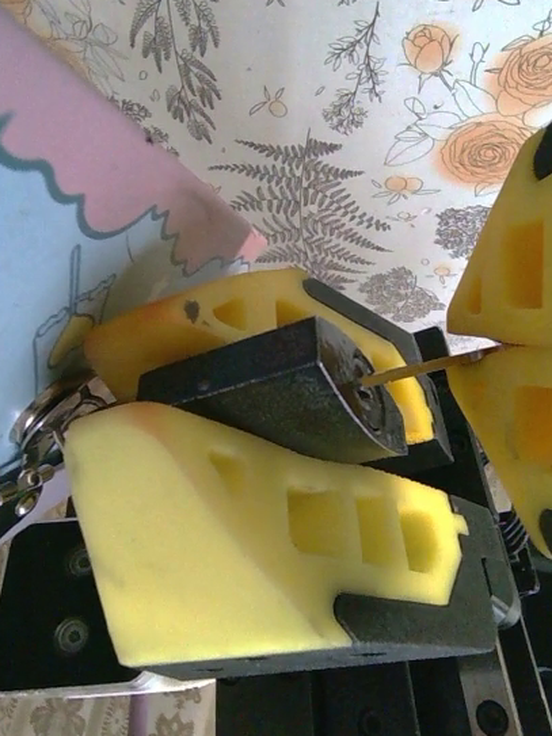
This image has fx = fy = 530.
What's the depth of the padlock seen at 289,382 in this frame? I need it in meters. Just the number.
0.063

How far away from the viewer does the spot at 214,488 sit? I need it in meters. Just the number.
0.061

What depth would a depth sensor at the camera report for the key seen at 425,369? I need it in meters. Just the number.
0.080

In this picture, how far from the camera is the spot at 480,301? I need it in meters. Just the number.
0.077

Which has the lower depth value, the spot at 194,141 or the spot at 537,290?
spot at 537,290

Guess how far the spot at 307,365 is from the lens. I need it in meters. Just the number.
0.061

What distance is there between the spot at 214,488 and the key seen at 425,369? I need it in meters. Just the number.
0.037

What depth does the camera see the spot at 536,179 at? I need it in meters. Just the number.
0.062

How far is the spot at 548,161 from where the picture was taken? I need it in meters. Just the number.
0.060

